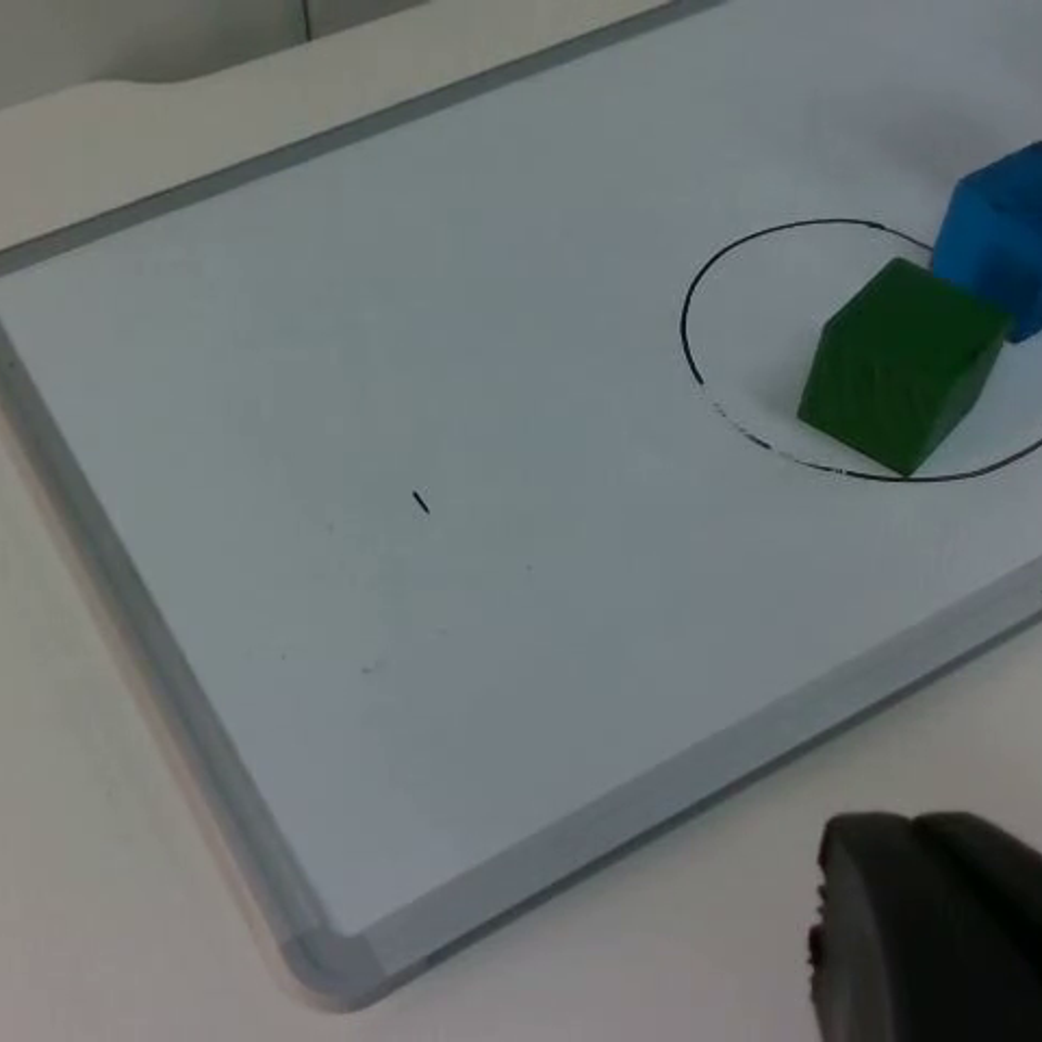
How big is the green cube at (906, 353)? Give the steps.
Actual size ≈ 6.7 cm
Opposite edges: (857, 448), (944, 281)
Size in pixels = √((944 − 857)² + (448 − 281)²) = 188 px
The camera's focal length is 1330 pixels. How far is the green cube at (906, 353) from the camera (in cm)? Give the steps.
Depth = focal length × actual size / size in pixels = 1330 × 6.7 / 188 = 47.4 cm
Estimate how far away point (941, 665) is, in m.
0.448
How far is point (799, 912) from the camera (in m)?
0.397
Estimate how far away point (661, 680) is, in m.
0.448
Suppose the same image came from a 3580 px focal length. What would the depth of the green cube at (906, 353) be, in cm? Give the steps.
Depth = focal length × actual size / size in pixels = 3580 × 6.7 / 188 = 127.6 cm
